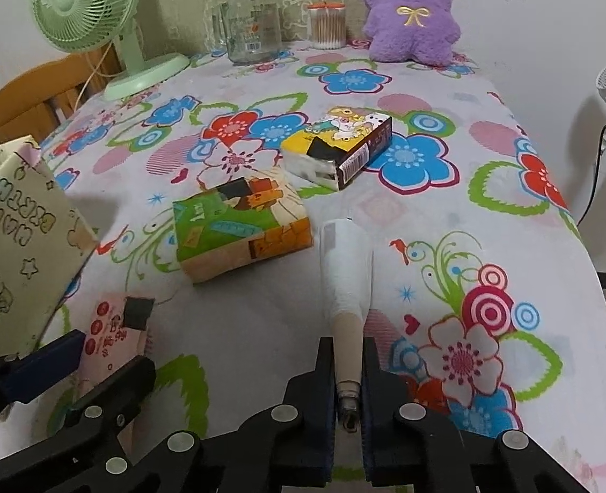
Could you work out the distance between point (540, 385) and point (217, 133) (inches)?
12.3 inches
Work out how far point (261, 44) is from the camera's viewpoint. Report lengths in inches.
16.4 inches
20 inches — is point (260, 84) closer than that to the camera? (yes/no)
Yes
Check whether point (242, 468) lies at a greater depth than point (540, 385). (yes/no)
No
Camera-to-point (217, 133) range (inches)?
11.6 inches
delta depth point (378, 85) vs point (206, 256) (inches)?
6.9 inches
